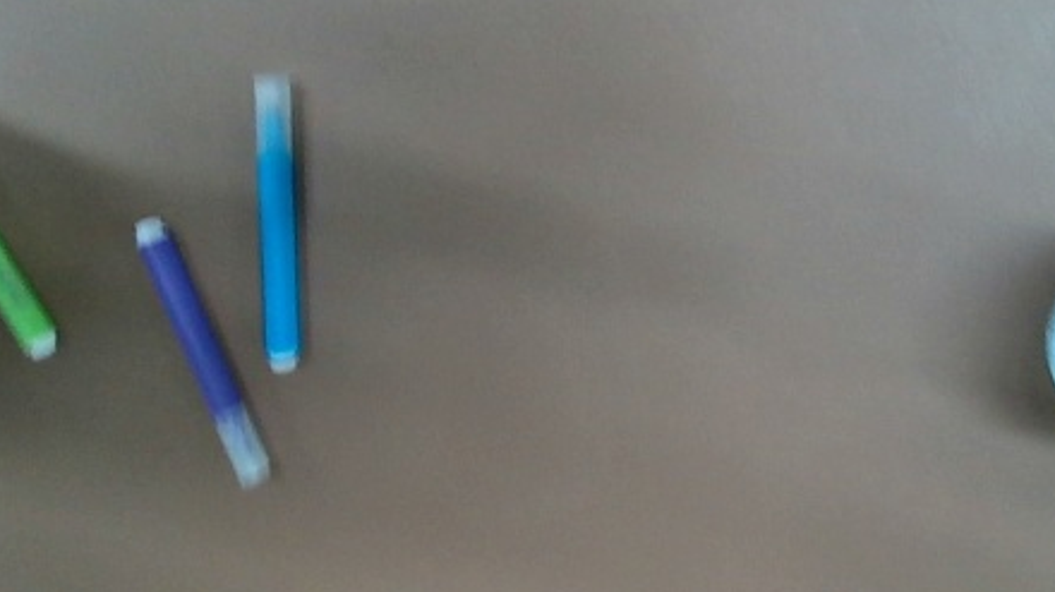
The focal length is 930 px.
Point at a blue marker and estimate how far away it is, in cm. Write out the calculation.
Position in the image: (164, 257)
Opposite edges: (146, 218), (260, 482)
Size in pixels = sqrt((260 - 146)^2 + (482 - 218)^2) = 288 px
True size: about 13.9 cm
Distance from the camera = focal length * true size / size in pixels = 930 * 13.9 / 288 = 44.9 cm
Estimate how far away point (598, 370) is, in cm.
42.3
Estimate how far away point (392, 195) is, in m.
0.413
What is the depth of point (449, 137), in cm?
40.2
